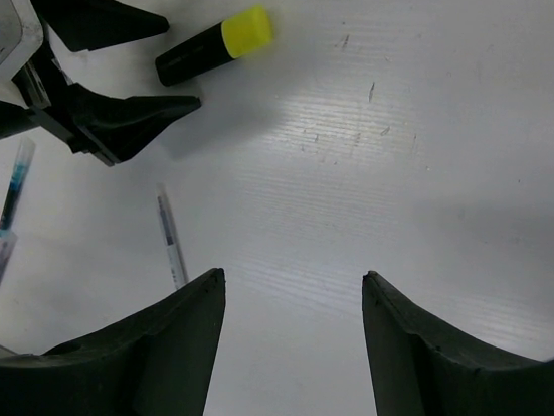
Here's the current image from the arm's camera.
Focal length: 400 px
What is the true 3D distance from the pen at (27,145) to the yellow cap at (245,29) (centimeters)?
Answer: 30.5 centimeters
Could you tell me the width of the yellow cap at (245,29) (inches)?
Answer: 1.0 inches
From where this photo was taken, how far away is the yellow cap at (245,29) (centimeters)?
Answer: 27.6 centimeters
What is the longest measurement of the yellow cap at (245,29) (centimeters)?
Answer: 3.6 centimeters
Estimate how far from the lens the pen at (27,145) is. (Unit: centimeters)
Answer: 42.5 centimeters
